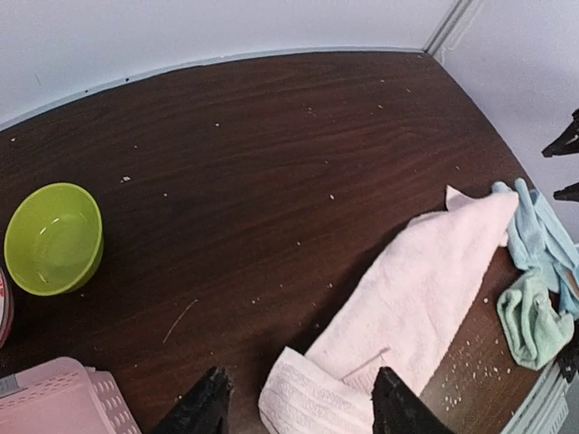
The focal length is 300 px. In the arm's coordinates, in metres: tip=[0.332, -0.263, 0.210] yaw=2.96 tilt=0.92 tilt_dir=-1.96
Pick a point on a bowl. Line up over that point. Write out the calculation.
Bowl: at (52, 238)
Where the gripper would land: (246, 373)
Error right in the picture: about -0.222 m
Error up in the picture: about 0.107 m
Picture right, in the arm's axes = (cos(yaw), sin(yaw)) = (cos(2.96), sin(2.96)) = (-0.984, 0.181)
Picture up, in the arm's axes = (-sin(yaw), cos(yaw)) = (-0.181, -0.984)
Move = error right * picture right + error up * picture up = -0.222 * (-0.984, 0.181) + 0.107 * (-0.181, -0.984) = (0.199, -0.145) m
Goal = tip + move = (0.332, -0.263) + (0.199, -0.145) = (0.531, -0.408) m
Distance to move = sqrt(0.199^2 + (-0.145)^2) = 0.246 m
Lined up already (within 0.02 m)? 0.246 >= 0.02, so no
